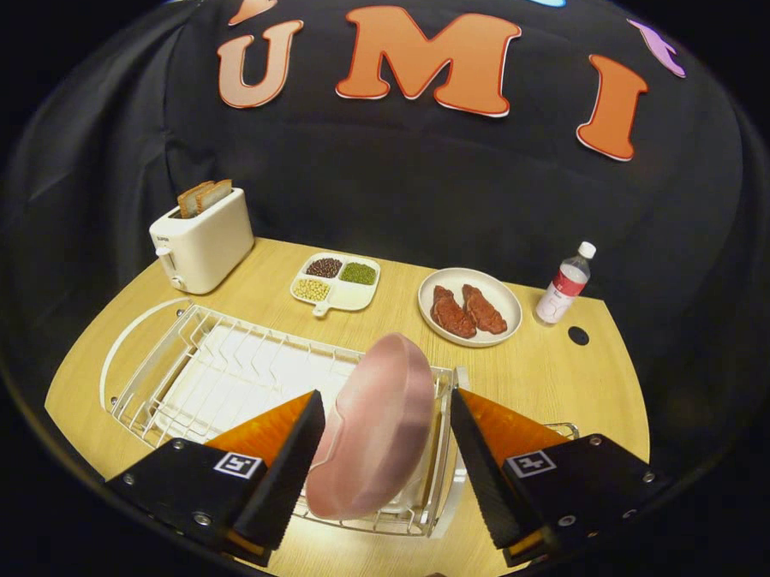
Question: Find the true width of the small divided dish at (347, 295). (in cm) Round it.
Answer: 14 centimetres

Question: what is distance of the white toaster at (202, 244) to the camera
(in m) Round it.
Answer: 0.38 metres

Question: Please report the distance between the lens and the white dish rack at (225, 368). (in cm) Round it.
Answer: 31 centimetres

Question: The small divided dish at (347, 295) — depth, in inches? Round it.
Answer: 18 inches

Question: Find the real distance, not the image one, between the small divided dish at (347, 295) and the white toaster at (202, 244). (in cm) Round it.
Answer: 26 centimetres

